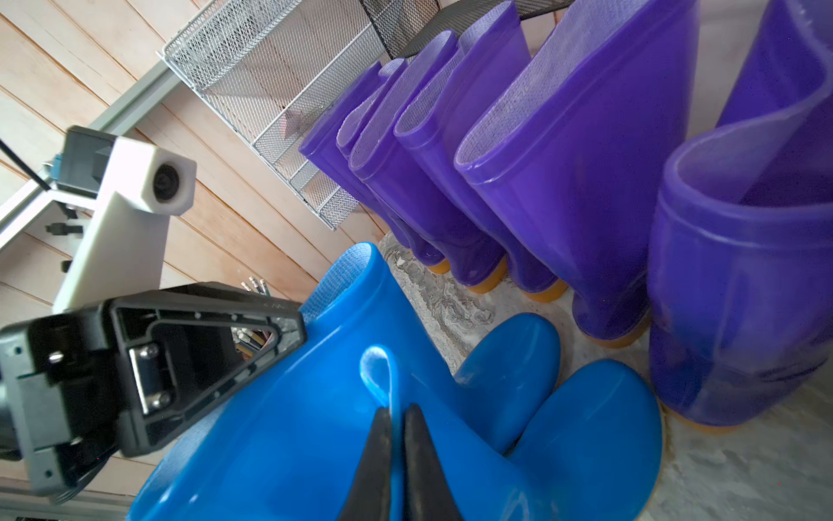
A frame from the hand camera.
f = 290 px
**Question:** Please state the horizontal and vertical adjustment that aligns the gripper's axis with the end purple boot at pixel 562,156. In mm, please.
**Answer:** right by 87 millimetres; up by 63 millimetres

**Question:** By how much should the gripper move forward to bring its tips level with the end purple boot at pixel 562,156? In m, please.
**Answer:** 0.101 metres

